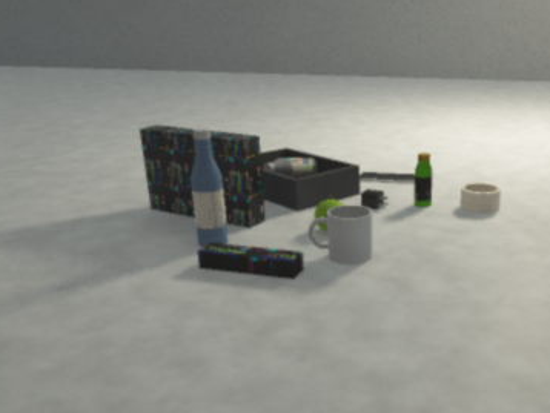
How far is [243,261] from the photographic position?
115.8cm

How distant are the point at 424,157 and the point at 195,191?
0.533m

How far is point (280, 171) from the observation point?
1.631 m

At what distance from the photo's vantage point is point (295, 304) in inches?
40.48

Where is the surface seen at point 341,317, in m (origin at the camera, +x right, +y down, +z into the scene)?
(0.103, 0.171, 0.976)

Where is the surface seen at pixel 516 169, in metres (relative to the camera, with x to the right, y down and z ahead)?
(0.689, -0.108, 1.774)

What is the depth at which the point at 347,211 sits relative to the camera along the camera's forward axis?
1230 mm

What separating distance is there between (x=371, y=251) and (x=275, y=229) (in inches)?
10.54

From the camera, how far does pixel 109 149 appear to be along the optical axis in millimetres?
2265

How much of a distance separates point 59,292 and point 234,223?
1.373ft

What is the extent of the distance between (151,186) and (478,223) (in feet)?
2.494

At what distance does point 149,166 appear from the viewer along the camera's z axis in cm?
153.6

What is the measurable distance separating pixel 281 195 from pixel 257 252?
0.393 m

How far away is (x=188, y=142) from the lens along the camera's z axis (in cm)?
144.1

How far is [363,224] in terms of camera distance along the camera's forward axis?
1159mm

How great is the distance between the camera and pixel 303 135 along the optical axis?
2.366 meters

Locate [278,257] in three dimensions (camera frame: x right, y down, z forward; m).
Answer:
(0.007, 0.090, 1.137)
